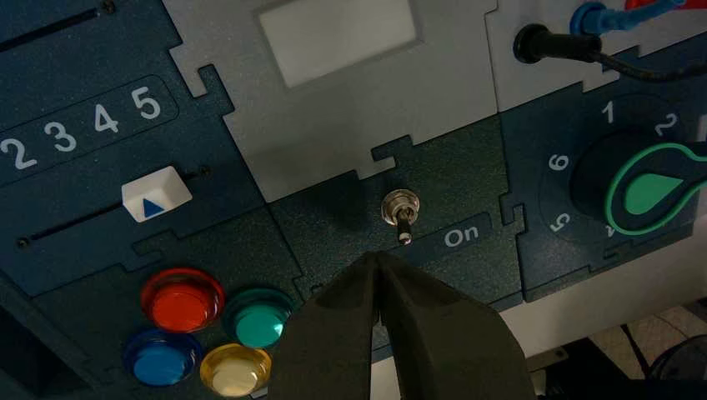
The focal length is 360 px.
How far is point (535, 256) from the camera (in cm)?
18.0
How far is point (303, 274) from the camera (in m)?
0.16
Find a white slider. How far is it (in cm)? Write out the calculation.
Pixel: (156, 194)
Opposite edges: (147, 175), (163, 214)
Apparent span = √((163 − 147)² + (214 − 175)²) = 42 px
Actual span ≈ 1.5 cm
Depth = focal length × actual span ÷ apparent span = 360 × 1.5 ÷ 42 = 12.9 cm
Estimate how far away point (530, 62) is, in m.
0.13
